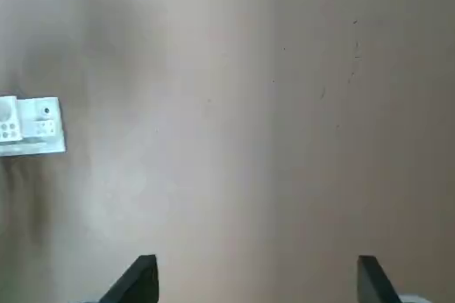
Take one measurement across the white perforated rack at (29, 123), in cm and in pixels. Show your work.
True size ≈ 9.9 cm
Edges: (31, 99), (31, 153)
Size in pixels = 153 - 99 = 54 px
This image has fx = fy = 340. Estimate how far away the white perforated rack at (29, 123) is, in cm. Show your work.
Distance = focal length * true size / size in pixels = 340 * 9.9 / 54 = 62.3 cm
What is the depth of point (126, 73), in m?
0.599
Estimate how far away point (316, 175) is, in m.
0.595
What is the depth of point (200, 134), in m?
0.602
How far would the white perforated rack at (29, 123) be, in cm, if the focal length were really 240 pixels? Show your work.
Distance = focal length * true size / size in pixels = 240 * 9.9 / 54 = 44.0 cm
